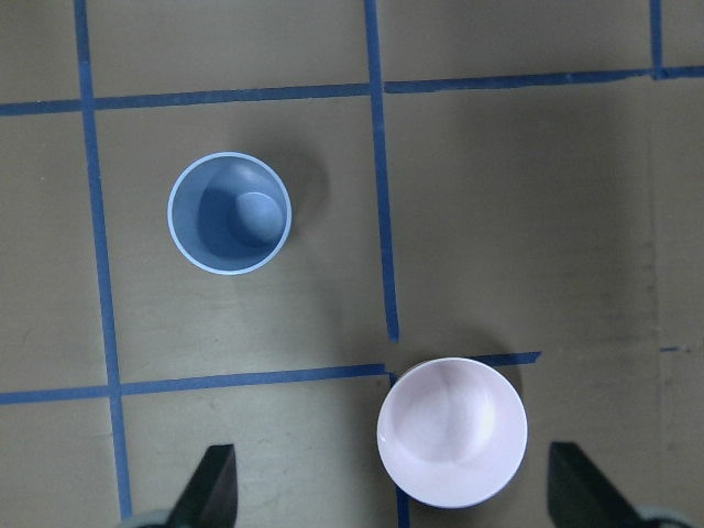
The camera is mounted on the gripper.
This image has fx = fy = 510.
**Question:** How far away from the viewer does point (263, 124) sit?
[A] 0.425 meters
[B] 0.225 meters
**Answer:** [A] 0.425 meters

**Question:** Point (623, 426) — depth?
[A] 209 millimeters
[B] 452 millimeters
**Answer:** [B] 452 millimeters

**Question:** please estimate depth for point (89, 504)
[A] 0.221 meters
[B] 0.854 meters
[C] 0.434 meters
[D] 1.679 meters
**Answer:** [C] 0.434 meters

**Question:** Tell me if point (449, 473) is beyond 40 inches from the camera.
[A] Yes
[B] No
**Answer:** [B] No

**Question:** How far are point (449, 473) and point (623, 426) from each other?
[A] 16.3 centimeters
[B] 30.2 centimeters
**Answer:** [A] 16.3 centimeters

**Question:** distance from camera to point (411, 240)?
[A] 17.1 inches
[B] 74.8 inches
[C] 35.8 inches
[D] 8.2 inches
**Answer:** [A] 17.1 inches

